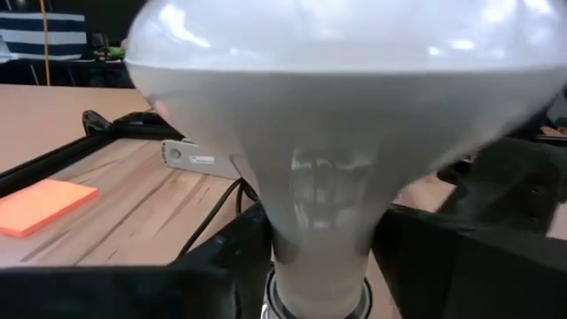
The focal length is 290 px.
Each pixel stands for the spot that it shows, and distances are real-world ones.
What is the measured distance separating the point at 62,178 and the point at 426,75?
0.424 metres

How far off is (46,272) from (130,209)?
28.7 centimetres

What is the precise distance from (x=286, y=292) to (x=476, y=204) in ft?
0.311

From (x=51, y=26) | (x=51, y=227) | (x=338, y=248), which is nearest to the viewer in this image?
(x=338, y=248)

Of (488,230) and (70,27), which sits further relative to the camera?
(70,27)

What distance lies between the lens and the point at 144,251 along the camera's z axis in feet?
0.776

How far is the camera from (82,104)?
0.703 metres

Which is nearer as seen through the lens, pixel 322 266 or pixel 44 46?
pixel 322 266

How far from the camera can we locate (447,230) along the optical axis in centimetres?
6.6

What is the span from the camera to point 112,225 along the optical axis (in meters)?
0.267

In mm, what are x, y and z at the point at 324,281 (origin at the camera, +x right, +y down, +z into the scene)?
(13, 39, 95)

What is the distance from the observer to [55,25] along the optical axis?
1792 mm

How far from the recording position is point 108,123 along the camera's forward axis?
46.2 centimetres

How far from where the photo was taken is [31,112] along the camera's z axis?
0.622 meters

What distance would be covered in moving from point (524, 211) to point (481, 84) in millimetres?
116

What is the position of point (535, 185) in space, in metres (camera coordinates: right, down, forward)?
(0.110, 0.010, 0.125)

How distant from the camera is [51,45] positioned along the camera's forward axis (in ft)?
5.932
